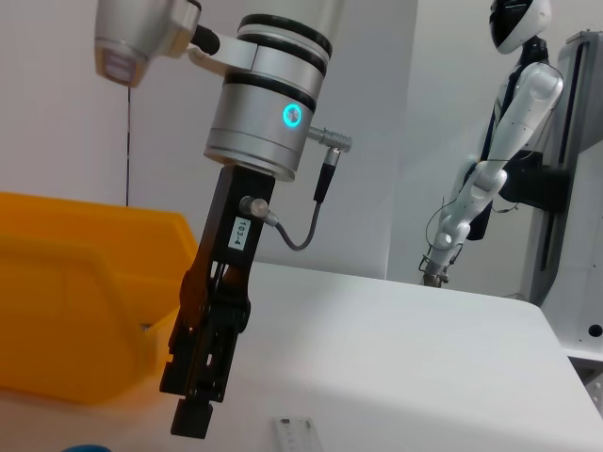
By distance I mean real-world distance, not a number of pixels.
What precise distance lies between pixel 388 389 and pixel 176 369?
0.22 meters

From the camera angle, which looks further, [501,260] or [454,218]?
[501,260]

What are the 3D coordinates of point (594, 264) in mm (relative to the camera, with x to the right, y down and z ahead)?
(945, 113, 1836)

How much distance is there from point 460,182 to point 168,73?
4.614 feet

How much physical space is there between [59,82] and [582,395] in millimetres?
632

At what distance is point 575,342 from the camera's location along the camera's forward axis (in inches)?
74.61

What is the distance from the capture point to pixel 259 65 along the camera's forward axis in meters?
0.30

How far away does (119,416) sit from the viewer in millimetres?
393

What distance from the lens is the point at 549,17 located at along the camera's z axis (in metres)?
1.88

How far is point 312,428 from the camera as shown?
1.295 ft

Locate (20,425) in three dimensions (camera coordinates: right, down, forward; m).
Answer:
(-0.177, 0.127, 0.373)

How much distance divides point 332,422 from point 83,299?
0.19 metres

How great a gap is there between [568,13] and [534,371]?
7.120 ft

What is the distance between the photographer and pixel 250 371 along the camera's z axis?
47.6 cm

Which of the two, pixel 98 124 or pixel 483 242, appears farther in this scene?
pixel 483 242

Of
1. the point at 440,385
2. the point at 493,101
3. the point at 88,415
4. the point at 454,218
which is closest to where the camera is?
the point at 88,415

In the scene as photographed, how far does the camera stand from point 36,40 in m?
0.63

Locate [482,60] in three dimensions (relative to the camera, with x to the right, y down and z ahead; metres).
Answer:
(0.721, -0.646, 2.226)

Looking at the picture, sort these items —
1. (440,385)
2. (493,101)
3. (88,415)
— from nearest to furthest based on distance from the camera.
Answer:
1. (88,415)
2. (440,385)
3. (493,101)

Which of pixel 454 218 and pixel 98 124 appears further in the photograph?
pixel 454 218

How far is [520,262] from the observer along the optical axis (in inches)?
93.53

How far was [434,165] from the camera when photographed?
2.35 metres

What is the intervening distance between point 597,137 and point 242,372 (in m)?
1.67
